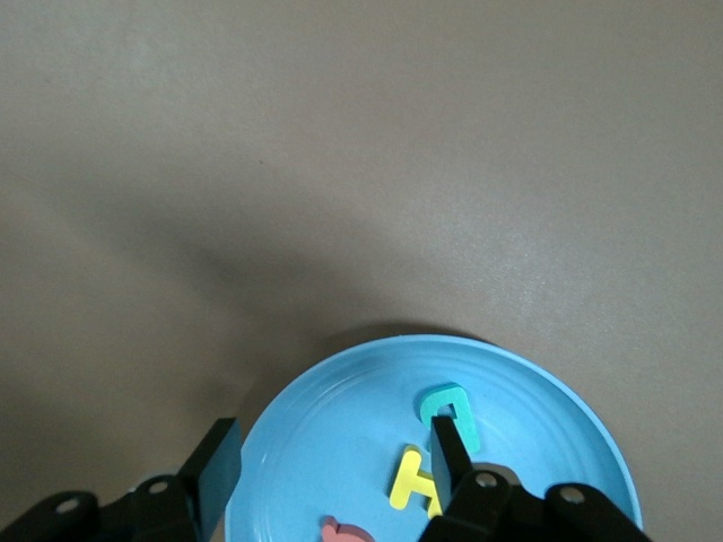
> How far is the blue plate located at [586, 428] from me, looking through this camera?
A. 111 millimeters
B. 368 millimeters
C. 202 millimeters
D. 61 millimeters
C. 202 millimeters
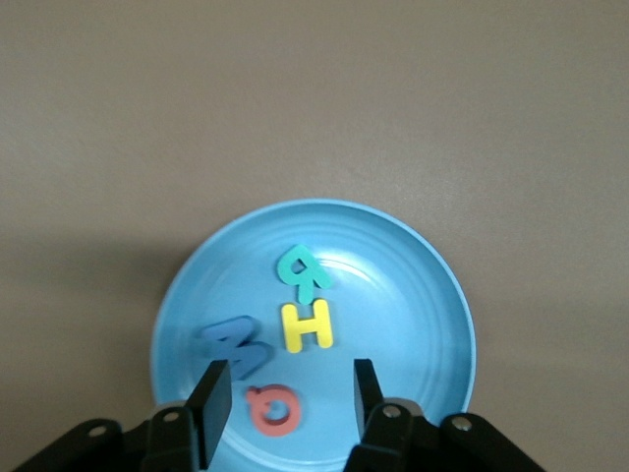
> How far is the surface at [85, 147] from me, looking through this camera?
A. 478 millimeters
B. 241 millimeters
B. 241 millimeters
